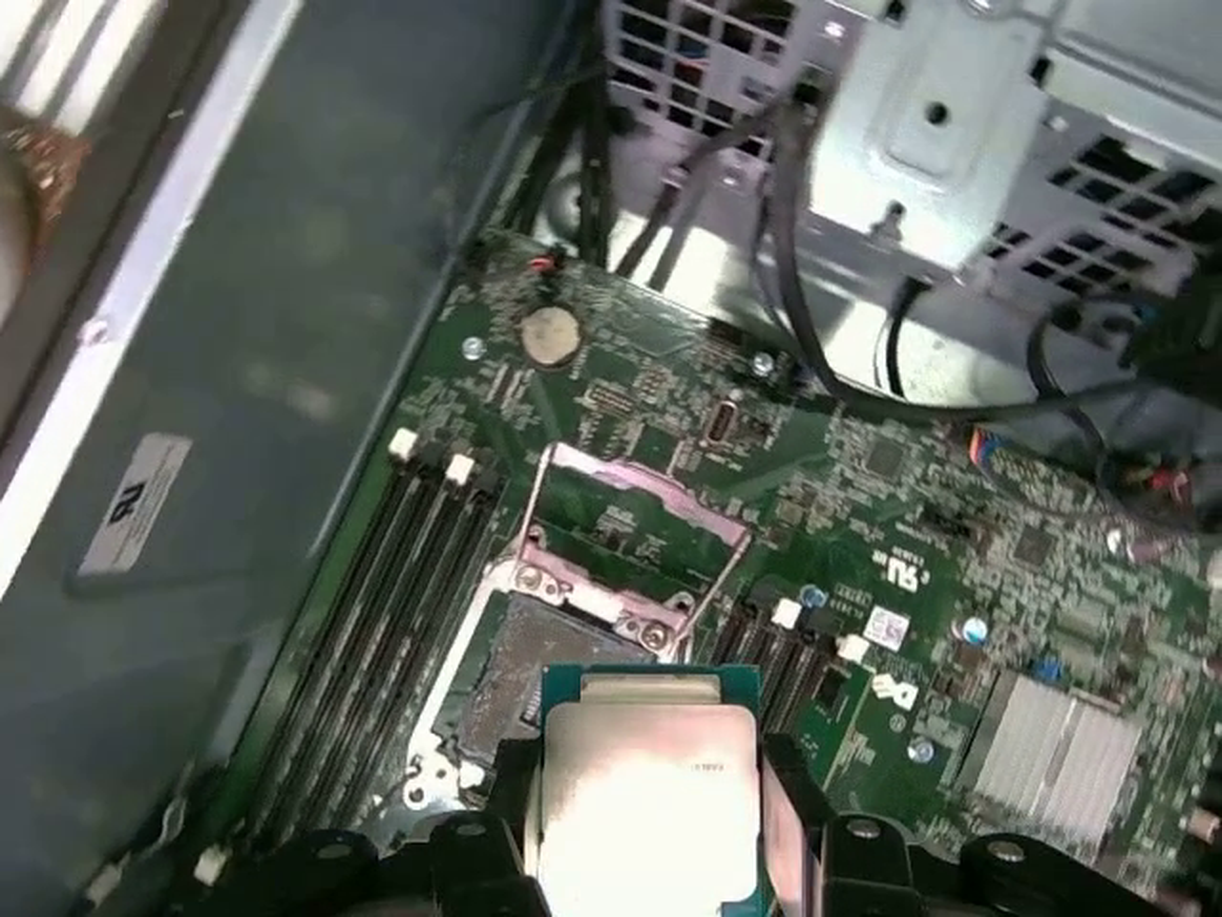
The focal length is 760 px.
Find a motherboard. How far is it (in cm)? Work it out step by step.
Pixel: (604, 478)
Edge pixels: (342, 523), (1158, 880)
Size in the image = √((1158 - 342)² + (880 - 523)²) = 891 px
Real size ≈ 29.8 cm
Distance = focal length · real size / size in the image = 760 · 29.8 / 891 = 25.4 cm
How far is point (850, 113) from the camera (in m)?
0.19
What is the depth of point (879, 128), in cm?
18.6
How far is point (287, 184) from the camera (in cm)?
14.7
